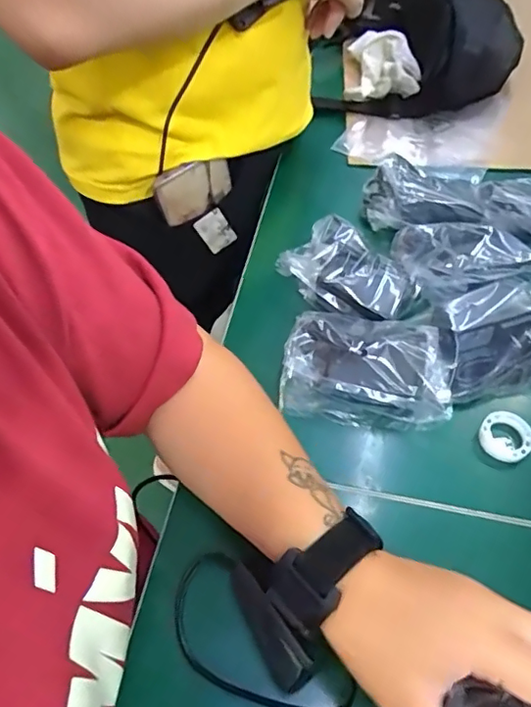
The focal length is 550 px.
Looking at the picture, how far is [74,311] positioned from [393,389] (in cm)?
22.2

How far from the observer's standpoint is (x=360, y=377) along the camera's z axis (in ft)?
1.273

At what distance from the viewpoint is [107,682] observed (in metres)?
0.276

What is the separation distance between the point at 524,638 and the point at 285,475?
0.134 metres

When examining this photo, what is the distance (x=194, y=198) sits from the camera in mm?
512

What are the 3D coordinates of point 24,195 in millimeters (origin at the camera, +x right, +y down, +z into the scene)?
(-110, -72, 249)

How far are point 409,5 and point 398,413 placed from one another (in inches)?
21.17

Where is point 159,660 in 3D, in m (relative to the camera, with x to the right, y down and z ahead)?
(-0.066, 0.190, 0.336)

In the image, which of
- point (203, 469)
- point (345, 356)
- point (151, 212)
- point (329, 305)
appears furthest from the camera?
point (151, 212)

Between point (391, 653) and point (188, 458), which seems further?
point (188, 458)

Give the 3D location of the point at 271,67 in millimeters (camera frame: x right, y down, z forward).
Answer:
(5, -247, 470)

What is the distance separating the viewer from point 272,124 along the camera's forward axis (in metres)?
0.506

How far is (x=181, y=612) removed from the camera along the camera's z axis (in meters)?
0.331

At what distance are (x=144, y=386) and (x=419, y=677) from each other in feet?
0.671

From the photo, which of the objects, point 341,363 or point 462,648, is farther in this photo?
point 341,363

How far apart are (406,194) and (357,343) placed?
181mm

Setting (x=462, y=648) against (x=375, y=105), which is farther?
(x=375, y=105)

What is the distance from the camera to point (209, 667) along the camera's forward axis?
1.005ft

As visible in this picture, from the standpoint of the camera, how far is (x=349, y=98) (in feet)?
2.102

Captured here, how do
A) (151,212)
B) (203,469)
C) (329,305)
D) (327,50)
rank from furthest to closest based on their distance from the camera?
(327,50) → (151,212) → (329,305) → (203,469)

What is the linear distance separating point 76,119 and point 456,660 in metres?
0.486

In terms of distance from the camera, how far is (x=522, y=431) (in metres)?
0.388

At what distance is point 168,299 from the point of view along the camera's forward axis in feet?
1.127
